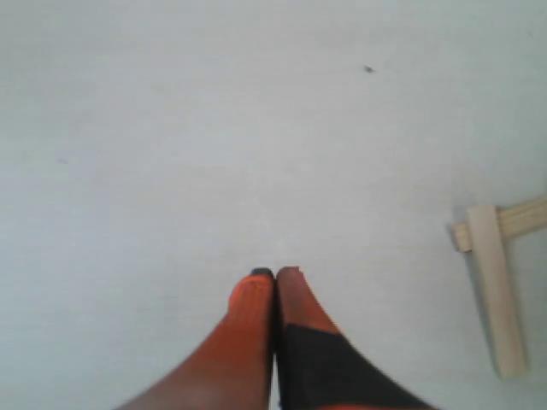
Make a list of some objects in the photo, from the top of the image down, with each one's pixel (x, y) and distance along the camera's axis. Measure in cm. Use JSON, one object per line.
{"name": "wooden block", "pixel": [529, 216], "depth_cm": 28.9}
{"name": "wooden block", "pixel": [498, 300], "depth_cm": 27.6}

